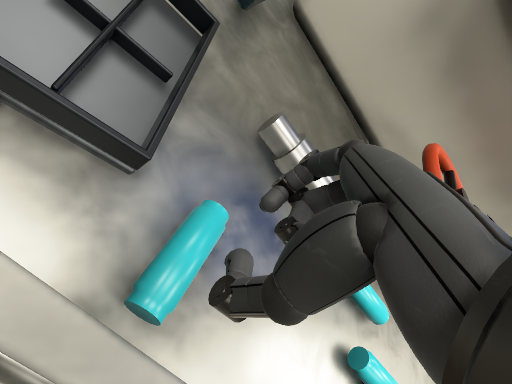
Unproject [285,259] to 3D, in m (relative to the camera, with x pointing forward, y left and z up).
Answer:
(0.089, -0.009, -0.022)

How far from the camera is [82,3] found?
0.19m

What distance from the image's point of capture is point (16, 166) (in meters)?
0.16

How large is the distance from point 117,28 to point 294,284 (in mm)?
220

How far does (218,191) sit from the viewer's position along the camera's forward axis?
0.26 metres

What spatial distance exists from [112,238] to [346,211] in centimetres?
15.8

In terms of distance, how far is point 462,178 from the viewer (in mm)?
542

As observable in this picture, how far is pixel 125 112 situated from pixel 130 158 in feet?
0.15

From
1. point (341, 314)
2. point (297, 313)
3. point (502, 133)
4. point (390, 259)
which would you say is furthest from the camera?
point (502, 133)

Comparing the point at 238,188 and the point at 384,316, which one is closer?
the point at 238,188

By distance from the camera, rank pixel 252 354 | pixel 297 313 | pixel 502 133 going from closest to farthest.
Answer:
pixel 297 313 < pixel 252 354 < pixel 502 133

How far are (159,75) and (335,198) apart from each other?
181 millimetres

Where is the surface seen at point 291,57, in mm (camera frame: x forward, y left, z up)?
(444, -57, 215)

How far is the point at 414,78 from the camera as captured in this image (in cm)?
46.5

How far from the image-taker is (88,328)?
14.3cm

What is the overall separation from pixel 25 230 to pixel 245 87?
0.849 ft

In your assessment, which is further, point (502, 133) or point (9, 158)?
point (502, 133)

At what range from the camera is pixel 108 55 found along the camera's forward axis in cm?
20.7

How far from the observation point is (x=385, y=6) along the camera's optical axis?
42.0cm

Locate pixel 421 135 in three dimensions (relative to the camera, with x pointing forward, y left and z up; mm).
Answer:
(520, -309, 106)

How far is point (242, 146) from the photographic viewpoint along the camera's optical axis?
29.8cm

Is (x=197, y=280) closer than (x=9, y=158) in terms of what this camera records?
No

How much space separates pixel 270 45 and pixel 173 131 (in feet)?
0.82
